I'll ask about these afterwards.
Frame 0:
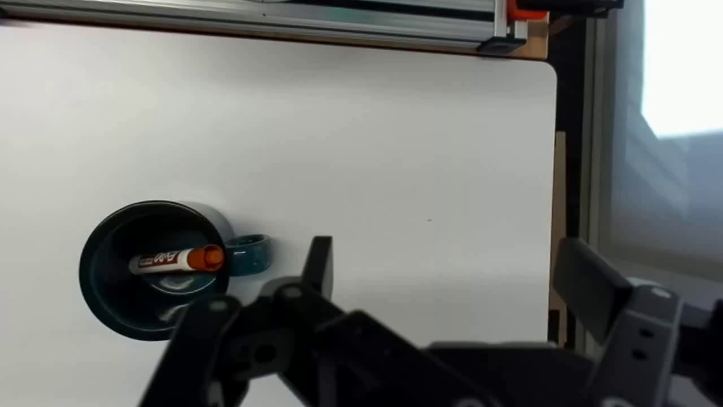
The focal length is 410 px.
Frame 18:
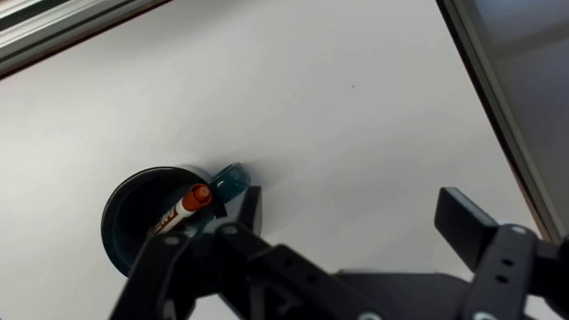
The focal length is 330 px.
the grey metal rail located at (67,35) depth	33 cm
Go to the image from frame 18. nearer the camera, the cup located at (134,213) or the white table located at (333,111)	The cup
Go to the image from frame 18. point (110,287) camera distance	36 cm
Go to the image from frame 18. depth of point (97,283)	36 cm
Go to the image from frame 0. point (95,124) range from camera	38 cm
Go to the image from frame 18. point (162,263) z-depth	10 cm
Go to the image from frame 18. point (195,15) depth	36 cm
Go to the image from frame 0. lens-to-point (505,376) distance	9 cm
